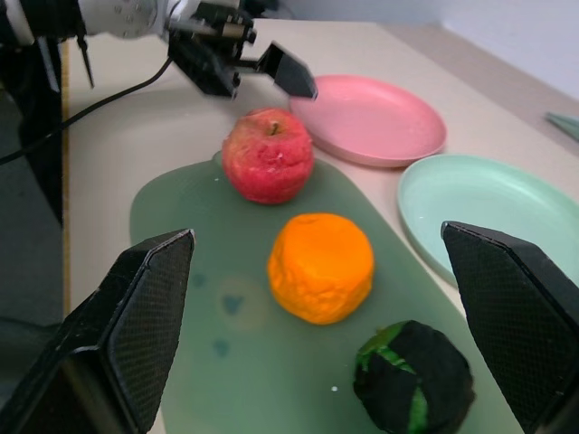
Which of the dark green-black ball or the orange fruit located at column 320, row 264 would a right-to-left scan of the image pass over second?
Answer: the orange fruit
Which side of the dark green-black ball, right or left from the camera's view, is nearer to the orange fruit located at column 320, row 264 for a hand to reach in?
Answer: left
